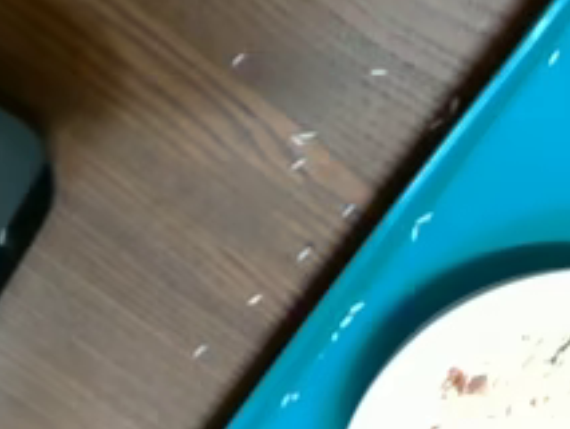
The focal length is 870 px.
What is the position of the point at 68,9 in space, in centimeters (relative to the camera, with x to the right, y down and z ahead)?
(-7.7, -7.2, 29.9)

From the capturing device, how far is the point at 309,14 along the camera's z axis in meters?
0.306

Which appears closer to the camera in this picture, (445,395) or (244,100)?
(244,100)

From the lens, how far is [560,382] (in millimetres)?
350

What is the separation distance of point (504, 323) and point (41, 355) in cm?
17.9

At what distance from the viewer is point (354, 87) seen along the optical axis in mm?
316

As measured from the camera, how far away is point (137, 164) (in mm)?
320

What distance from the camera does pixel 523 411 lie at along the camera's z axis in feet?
1.161

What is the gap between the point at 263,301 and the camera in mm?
342

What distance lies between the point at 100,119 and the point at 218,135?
0.043m

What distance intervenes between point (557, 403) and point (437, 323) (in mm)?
64

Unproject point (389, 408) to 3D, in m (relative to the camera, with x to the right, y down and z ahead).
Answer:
(0.040, 0.074, 0.346)

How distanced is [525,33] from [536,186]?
0.188 feet

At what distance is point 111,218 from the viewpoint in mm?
326

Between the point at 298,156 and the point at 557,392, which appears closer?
the point at 298,156

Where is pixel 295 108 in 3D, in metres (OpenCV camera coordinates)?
(0.004, -0.039, 0.317)

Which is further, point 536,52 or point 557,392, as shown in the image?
point 557,392

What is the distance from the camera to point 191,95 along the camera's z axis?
0.313m

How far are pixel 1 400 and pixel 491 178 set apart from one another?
20.9cm

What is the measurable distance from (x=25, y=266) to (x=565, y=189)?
20.6 cm

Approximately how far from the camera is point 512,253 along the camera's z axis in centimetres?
33.9
